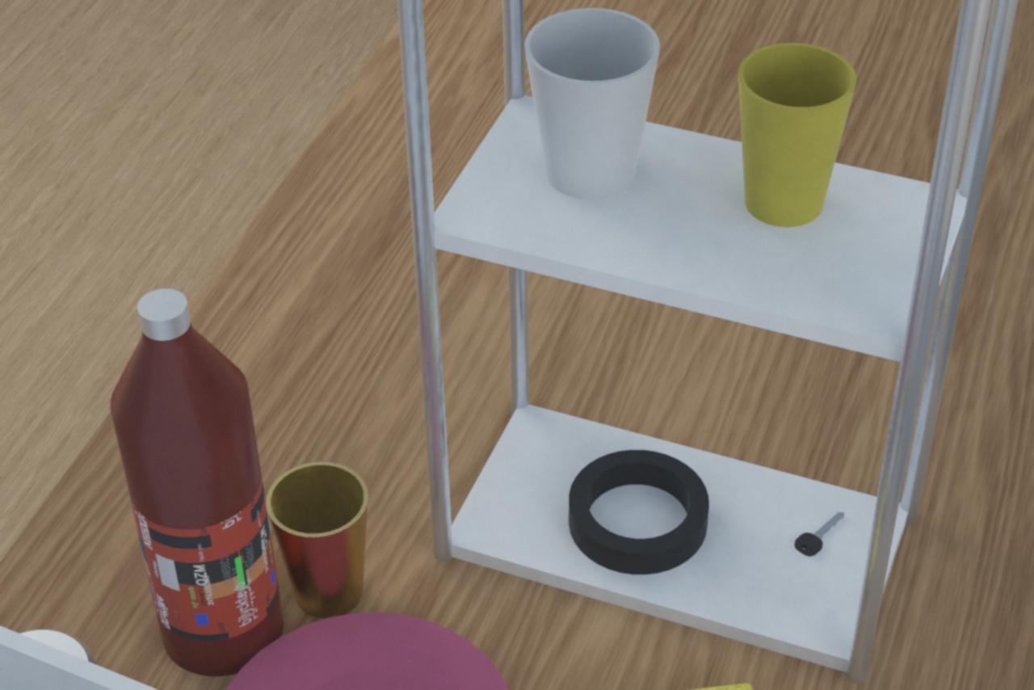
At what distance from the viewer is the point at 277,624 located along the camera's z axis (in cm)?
133.9

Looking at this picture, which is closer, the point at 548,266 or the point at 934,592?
the point at 548,266

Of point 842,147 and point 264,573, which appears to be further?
point 842,147

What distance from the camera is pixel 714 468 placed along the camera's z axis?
145.1cm

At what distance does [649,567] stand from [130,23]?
7.492 ft

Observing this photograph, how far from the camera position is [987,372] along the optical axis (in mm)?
1546

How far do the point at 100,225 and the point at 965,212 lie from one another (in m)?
1.978

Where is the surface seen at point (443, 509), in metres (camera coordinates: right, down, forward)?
(-0.053, 0.119, 1.365)

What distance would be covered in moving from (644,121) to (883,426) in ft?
1.399

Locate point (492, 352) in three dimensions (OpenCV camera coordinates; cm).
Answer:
(-2.1, 0.6, 157.1)

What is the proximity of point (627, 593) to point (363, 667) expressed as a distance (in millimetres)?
197

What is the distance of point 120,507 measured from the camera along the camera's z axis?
144.8 centimetres

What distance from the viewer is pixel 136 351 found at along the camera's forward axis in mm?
1169

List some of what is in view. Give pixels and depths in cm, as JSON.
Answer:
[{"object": "bottle", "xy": [196, 493], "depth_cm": 120.1}]

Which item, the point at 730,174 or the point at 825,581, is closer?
the point at 730,174

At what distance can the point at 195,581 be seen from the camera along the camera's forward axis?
1.258 m

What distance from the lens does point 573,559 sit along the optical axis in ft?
4.544

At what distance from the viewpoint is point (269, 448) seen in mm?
1492
